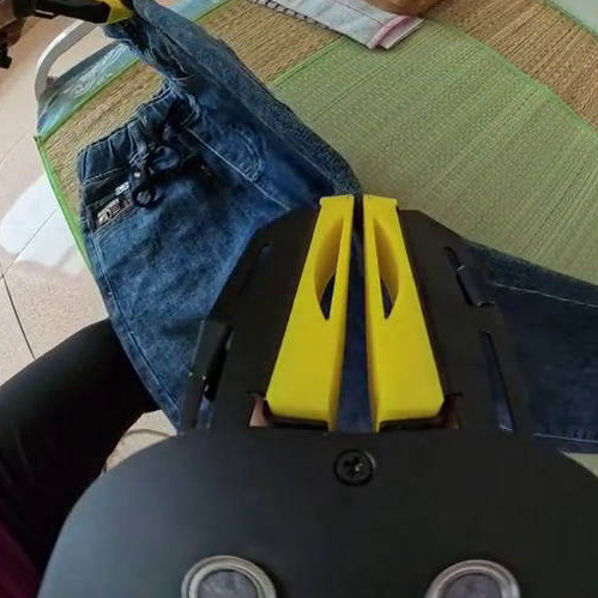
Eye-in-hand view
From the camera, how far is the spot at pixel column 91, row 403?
about 41.2 cm

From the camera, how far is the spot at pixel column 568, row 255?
about 35.8 cm

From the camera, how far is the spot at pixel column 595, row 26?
about 34.3 cm

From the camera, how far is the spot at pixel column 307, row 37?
about 45.4 cm

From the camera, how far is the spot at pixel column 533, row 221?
about 37.1 cm

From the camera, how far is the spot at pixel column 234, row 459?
about 5.6 cm

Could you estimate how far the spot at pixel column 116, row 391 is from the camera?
about 43.0 cm

